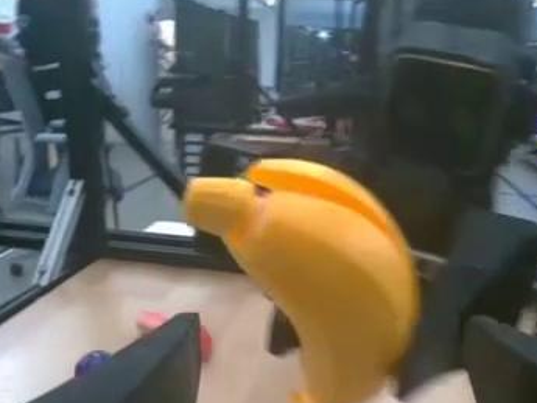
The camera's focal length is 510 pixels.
Question: how much do i slide the jaws over and up or down so they're lined up on the yellow banana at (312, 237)
(Unit: centimeters) Roughly is fine.
Answer: left 0cm and up 2cm

Question: I need the approach-axis distance from the fingertips to the yellow banana. (Unit: centimeters) Roughly is fine.
Answer: 2cm

